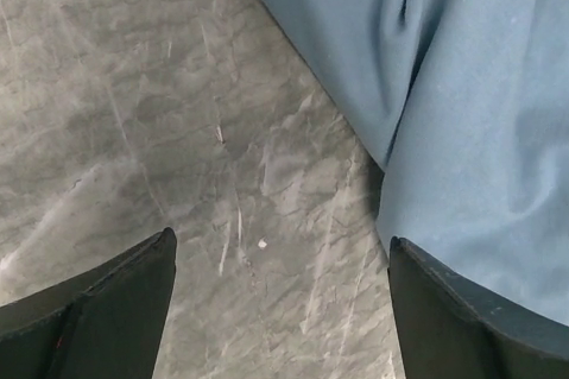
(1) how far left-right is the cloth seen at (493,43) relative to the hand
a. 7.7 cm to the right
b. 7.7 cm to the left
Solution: a.
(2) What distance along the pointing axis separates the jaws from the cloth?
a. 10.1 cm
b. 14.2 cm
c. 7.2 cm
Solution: c.
